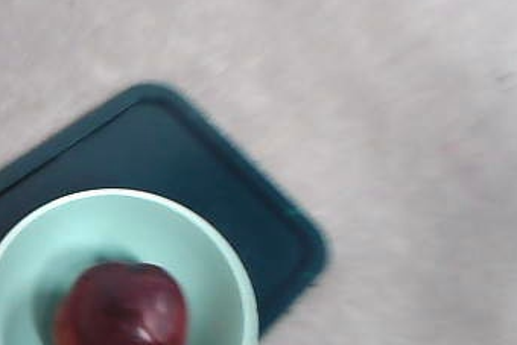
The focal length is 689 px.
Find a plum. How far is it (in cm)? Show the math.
Location: (120, 329)
Edge pixels: (54, 328), (187, 328)
Size in the image = 187 - 54 = 133 px
Actual size ≈ 6.2 cm
Depth = focal length × actual size / size in the image = 689 × 6.2 / 133 = 32.1 cm
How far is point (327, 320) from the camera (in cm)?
39.9
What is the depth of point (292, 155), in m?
0.444
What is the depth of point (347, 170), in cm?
45.2
